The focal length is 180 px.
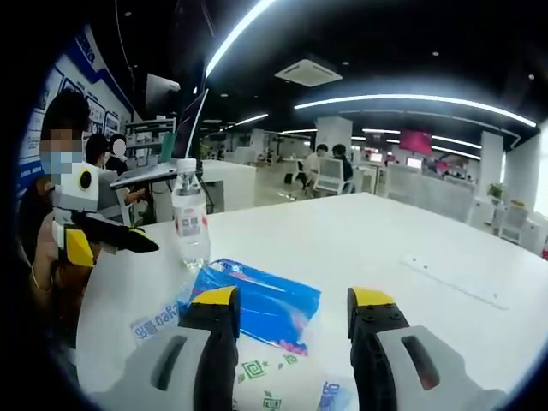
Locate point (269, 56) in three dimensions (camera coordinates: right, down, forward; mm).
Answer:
(-394, -2655, 2337)

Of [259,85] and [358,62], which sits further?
[259,85]

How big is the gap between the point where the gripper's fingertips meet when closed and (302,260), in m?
0.205

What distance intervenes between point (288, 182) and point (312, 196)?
1.183 meters

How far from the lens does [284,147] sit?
514.8cm

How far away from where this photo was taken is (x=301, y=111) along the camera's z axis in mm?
4726

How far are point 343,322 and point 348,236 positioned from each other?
267mm

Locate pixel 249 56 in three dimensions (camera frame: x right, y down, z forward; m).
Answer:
(-0.742, -2.672, 2.301)

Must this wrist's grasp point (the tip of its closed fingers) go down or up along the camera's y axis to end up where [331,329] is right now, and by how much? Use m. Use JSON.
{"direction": "down", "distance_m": 0.089}

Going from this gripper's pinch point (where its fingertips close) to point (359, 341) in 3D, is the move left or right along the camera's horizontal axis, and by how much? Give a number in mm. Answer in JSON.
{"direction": "right", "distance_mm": 19}

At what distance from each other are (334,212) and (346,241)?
0.209 metres

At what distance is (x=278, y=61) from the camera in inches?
97.66

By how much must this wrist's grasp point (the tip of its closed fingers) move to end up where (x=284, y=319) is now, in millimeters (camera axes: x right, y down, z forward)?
(-18, 47, 18)

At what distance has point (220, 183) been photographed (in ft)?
5.992

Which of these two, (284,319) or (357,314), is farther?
(284,319)

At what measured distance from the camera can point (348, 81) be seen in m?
2.978

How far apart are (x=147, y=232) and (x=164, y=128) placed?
16.593 feet

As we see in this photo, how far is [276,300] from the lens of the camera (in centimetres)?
16.3

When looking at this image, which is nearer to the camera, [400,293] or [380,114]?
[400,293]

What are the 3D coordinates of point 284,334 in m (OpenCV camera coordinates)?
(-0.006, 0.111, 0.133)

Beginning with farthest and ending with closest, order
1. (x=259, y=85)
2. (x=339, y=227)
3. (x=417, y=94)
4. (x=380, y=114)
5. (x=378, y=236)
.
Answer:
1. (x=380, y=114)
2. (x=259, y=85)
3. (x=417, y=94)
4. (x=339, y=227)
5. (x=378, y=236)

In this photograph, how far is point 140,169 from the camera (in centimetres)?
47.8

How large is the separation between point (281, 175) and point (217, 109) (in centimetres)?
291.2

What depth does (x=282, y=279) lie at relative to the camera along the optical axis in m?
0.187

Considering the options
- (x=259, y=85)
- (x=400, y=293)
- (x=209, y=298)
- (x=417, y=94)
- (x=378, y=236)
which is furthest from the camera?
(x=259, y=85)

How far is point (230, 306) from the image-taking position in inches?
3.19

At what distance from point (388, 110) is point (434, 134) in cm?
153.4
